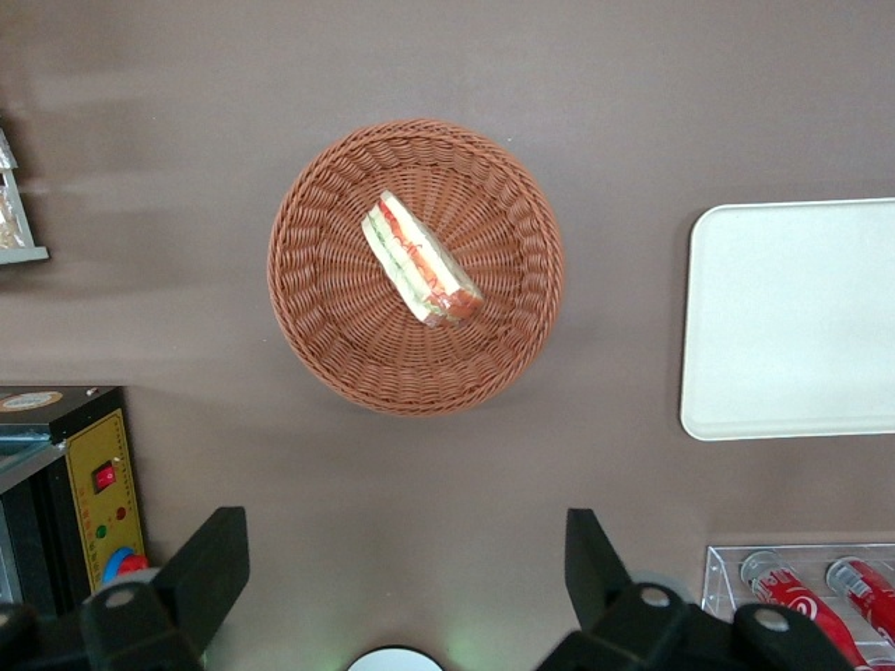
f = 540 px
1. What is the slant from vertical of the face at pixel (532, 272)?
roughly 31 deg
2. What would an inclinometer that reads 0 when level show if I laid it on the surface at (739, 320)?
roughly 0 deg
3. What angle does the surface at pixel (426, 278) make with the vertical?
roughly 52 deg
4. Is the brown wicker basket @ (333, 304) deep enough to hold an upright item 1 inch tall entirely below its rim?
yes
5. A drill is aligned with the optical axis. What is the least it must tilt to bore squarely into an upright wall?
roughly 77 deg
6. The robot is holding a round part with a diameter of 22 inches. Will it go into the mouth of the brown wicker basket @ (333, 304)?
no
